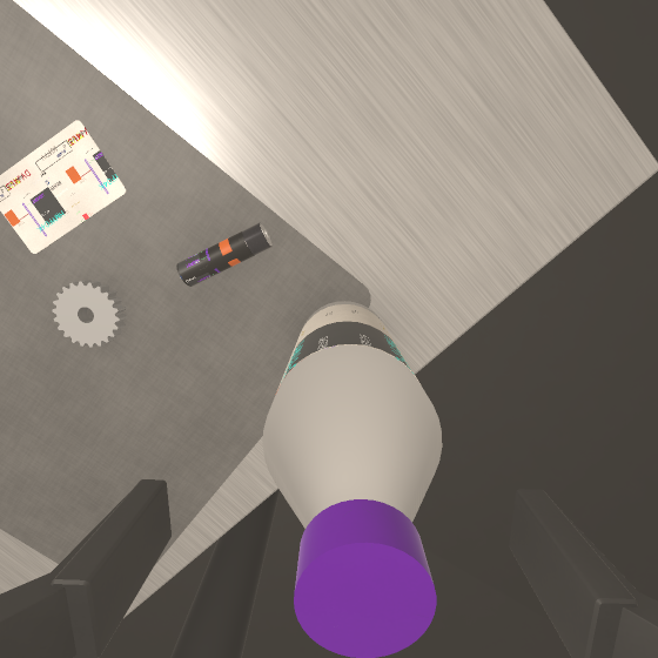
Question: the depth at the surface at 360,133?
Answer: roughly 9.7 inches

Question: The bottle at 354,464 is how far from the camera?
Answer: roughly 3.9 inches

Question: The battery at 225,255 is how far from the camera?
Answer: roughly 9.7 inches

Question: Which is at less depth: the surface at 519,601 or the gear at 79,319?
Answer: the gear at 79,319

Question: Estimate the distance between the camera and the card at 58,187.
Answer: roughly 10.1 inches

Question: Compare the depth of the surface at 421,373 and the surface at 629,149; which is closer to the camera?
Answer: the surface at 629,149

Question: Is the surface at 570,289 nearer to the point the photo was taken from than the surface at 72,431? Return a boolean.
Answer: false

